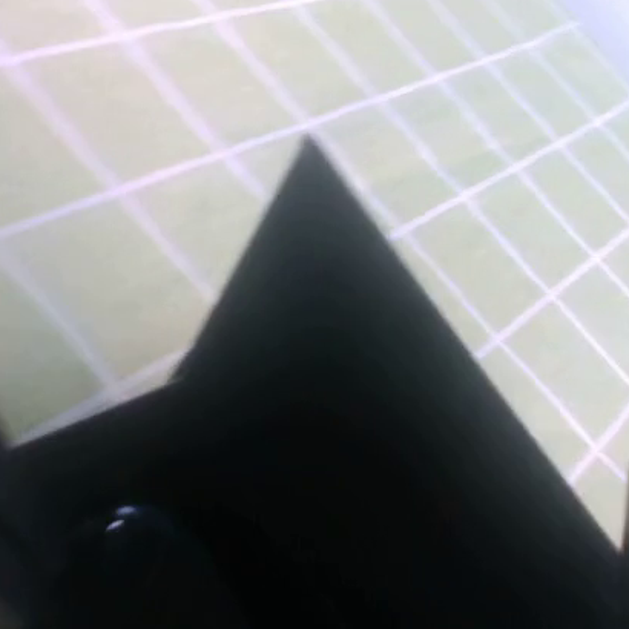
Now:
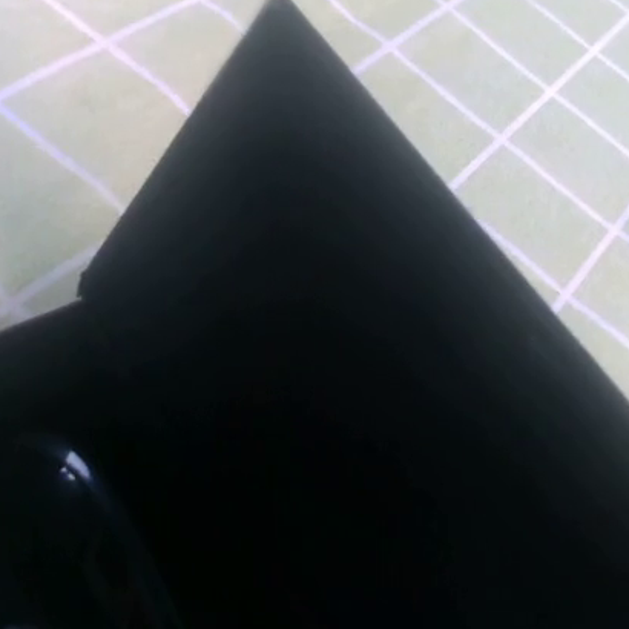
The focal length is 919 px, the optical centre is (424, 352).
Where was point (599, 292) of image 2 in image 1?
[625, 450]
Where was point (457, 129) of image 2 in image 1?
[514, 280]
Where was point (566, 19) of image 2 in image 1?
[613, 193]
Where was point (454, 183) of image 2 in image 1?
[507, 331]
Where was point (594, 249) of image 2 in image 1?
[624, 409]
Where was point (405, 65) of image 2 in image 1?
[474, 214]
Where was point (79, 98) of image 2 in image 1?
[195, 202]
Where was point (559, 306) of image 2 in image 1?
[589, 458]
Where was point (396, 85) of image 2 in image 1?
[465, 231]
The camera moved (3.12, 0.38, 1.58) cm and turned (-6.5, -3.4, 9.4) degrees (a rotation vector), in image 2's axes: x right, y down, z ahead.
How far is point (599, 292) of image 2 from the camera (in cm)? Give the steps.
Match in image 1: (625, 450)
Lens distortion: small
With the camera's turn undone = (625, 450) rotated by (6.5, 3.4, -9.4) degrees = (687, 308)
Shift in x = 687 - 599 = 88 px
Pixels from centre = 687 - 424 = 263 px
Depth = (focal length * move right - pixels from centre * move ahead) / shift = (919 * 3.12 - 263 * 1.58) / 88 = (2867.28 - 415.54) / 88 = 2451.74 / 88 = 27.9 cm
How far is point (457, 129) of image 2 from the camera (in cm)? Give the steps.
Match in image 1: (514, 280)
Lens distortion: small
With the camera's turn undone = (514, 280) rotated by (6.5, 3.4, -9.4) degrees = (549, 155)
Shift in x = 549 - 457 = 92 px
Pixels from centre = 549 - 424 = 125 px
Depth = (focal length * move right - pixels from centre * move ahead) / shift = (919 * 3.12 - 125 * 1.58) / 92 = (2867.28 - 197.5) / 92 = 2669.78 / 92 = 29.0 cm
